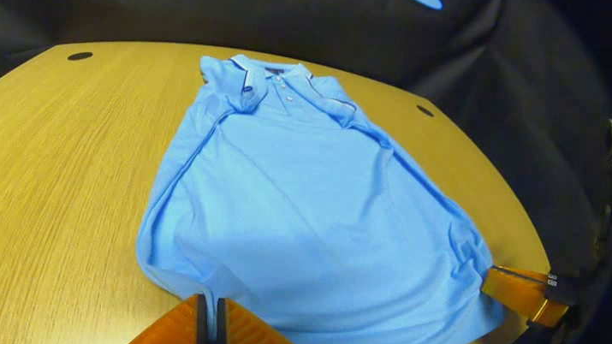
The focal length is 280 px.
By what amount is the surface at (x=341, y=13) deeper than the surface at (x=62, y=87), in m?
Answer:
0.303
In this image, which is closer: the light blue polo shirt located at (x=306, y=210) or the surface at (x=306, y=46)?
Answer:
light blue polo shirt located at (x=306, y=210)
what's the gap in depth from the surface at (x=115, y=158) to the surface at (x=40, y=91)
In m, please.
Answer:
0.034
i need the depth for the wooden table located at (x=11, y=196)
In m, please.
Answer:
0.122
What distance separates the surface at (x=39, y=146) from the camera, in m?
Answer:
0.171
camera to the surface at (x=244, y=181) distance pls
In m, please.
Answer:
0.229
